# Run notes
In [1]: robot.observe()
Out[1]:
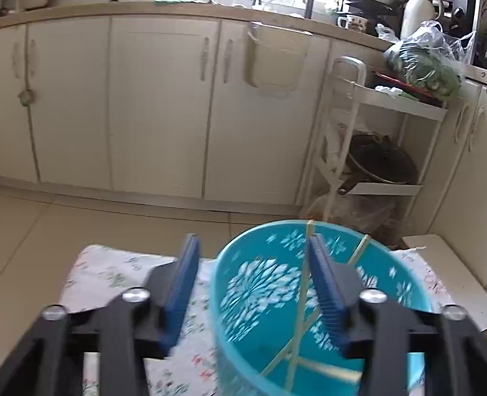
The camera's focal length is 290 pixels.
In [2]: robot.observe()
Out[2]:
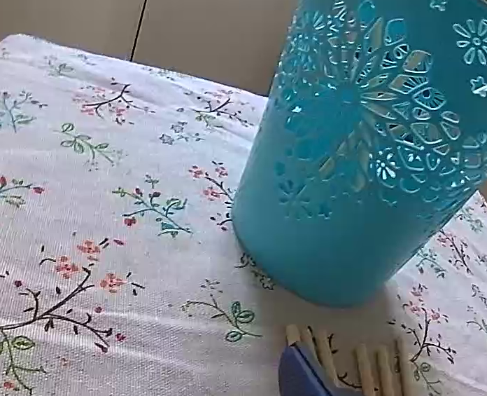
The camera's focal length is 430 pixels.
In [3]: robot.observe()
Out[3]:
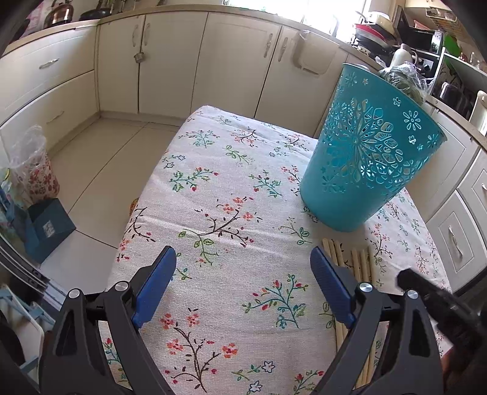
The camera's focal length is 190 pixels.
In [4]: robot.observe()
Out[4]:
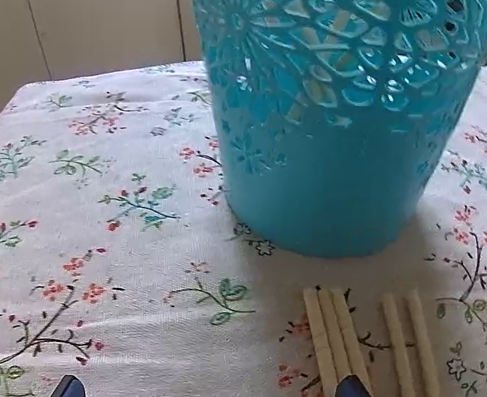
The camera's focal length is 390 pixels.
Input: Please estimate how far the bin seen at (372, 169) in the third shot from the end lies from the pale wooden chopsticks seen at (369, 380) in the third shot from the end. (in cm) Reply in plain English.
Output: Best guess: 9.6 centimetres.
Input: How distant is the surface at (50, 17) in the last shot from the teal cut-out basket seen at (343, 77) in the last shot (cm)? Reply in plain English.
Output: ~99.5 centimetres
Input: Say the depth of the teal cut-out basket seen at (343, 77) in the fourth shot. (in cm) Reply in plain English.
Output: I'd say 10.6 centimetres.
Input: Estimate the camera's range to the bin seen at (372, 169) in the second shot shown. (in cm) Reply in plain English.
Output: 16.5 centimetres or so.
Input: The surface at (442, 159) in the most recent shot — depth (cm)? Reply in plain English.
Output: 22.9 centimetres.
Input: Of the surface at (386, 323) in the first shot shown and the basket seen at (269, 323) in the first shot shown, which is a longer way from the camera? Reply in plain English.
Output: the basket seen at (269, 323) in the first shot shown
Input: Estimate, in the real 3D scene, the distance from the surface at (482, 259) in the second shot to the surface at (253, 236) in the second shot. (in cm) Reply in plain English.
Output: About 24.5 centimetres apart.
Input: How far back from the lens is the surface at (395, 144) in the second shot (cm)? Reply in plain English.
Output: Estimated at 15.6 centimetres.
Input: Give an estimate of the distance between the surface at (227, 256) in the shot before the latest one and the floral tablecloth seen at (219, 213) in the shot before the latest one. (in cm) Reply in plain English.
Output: Roughly 4.4 centimetres.
